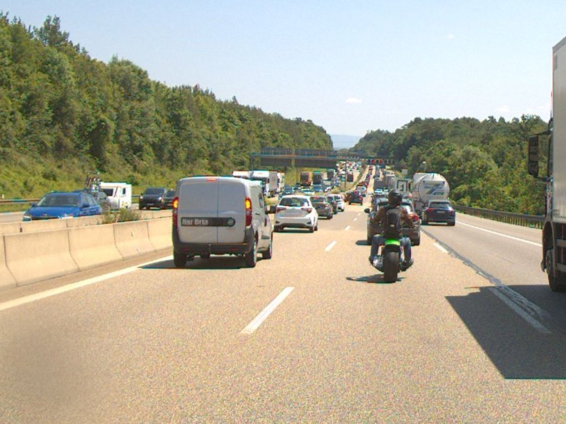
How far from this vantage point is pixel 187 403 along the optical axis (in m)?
7.88

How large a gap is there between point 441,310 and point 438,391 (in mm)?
6136

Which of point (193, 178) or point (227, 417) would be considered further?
point (193, 178)

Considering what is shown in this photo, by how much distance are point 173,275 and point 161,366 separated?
36.4 ft

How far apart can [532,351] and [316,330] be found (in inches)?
108

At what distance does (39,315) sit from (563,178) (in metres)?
8.05

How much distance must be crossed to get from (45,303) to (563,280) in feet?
25.9

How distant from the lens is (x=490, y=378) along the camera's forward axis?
8818mm

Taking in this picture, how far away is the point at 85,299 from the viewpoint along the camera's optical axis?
15.9m

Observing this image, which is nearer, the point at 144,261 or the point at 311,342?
the point at 311,342

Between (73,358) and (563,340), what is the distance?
5123 mm

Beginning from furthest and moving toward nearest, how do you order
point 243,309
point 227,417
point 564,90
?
point 564,90, point 243,309, point 227,417

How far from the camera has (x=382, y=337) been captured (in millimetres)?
11427

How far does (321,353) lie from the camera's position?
10.3 meters

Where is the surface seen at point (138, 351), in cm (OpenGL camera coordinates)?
(-143, -132, -1055)

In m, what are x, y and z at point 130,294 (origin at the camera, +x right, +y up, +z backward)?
(-2.39, -1.25, -16.79)

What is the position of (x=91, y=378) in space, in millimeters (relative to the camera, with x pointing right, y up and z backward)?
(-1608, -1345, -9041)

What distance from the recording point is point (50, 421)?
288 inches

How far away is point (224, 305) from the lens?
587 inches

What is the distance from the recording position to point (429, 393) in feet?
26.6

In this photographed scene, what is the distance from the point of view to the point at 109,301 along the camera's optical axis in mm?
15429

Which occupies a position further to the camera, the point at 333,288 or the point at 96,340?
the point at 333,288

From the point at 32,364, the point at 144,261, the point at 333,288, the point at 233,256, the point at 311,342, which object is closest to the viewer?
the point at 32,364
